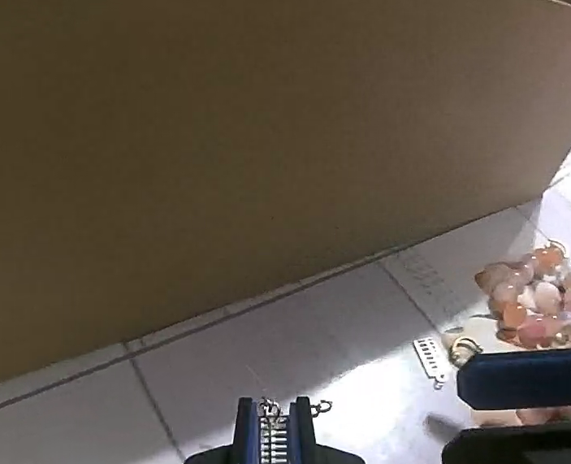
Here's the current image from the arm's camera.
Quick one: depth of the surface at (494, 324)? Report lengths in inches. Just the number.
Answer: 7.2
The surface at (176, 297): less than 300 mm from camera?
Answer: Yes
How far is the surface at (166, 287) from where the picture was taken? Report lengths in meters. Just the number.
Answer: 0.139
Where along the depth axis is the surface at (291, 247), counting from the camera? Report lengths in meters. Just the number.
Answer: 0.159
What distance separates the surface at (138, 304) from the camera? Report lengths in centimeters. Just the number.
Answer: 13.8
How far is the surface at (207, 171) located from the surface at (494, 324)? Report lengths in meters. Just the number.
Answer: 0.130
